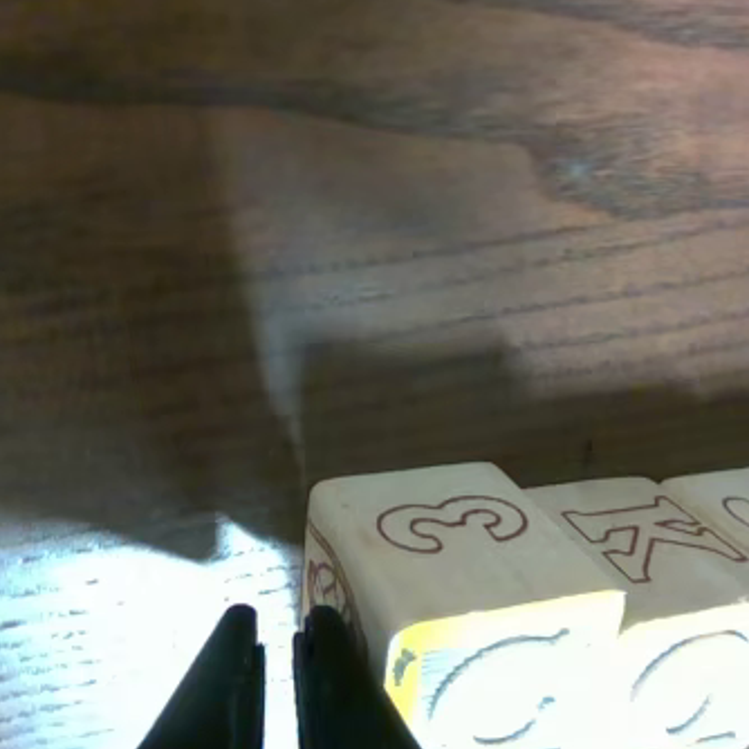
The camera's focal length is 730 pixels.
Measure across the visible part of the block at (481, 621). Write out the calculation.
Real span ~ 4.3 cm
Endpoints: (359, 476), (578, 737)
Span in the image = sqrt((578 - 359)**2 + (737 - 476)**2) = 341 px
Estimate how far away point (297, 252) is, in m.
0.089
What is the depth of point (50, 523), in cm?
9.5
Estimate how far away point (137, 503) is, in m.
0.098
